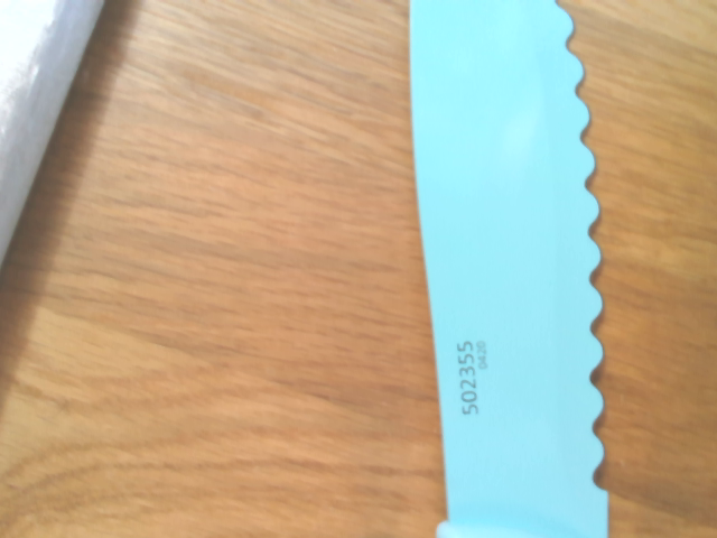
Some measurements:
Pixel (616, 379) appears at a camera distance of 14 cm.
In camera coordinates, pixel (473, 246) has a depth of 14 cm.
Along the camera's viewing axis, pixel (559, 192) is 14 cm out.
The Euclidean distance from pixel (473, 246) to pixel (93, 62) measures 9 cm.
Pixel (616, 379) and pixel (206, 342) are 9 cm apart.
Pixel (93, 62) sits 14 cm from the camera.
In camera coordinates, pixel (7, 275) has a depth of 14 cm.
